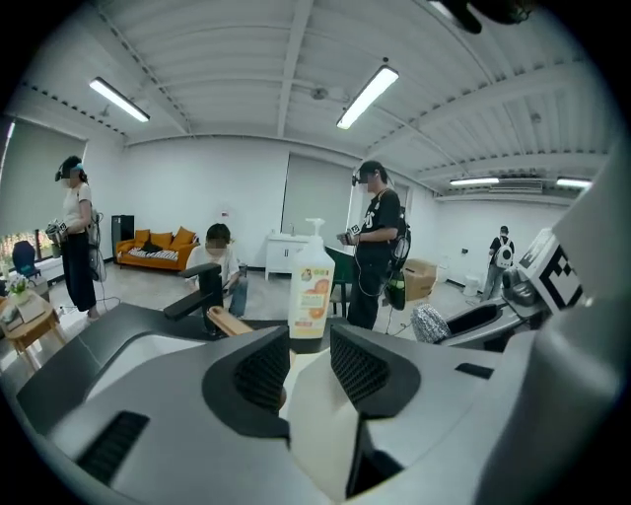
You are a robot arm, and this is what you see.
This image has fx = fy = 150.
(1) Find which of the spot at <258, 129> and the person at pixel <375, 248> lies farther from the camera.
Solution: spot at <258, 129>
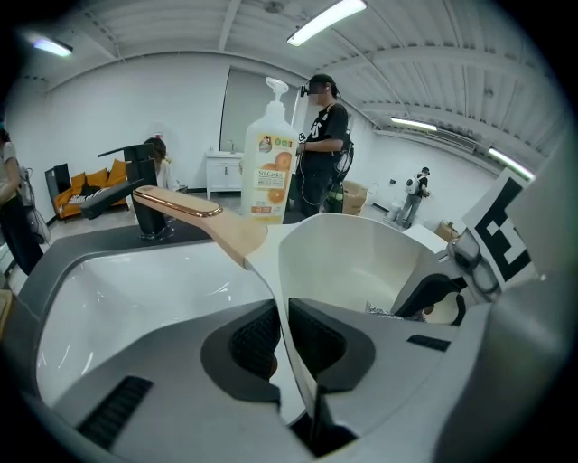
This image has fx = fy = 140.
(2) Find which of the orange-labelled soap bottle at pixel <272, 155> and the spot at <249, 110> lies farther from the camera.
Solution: spot at <249, 110>
